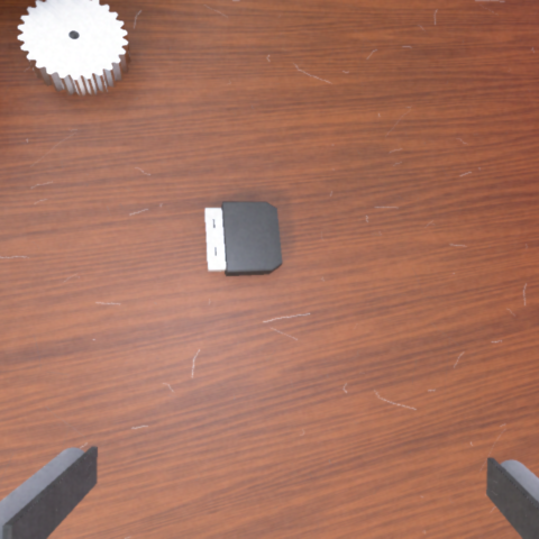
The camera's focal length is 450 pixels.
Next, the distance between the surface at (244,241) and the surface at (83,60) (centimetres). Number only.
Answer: 12.6
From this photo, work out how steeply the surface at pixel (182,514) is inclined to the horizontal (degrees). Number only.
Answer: 0
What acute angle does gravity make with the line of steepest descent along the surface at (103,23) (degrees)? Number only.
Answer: 90
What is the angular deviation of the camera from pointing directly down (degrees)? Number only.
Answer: 17
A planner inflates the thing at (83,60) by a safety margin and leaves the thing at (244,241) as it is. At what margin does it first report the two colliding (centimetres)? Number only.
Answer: 8.7
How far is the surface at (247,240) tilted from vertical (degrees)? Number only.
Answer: 90
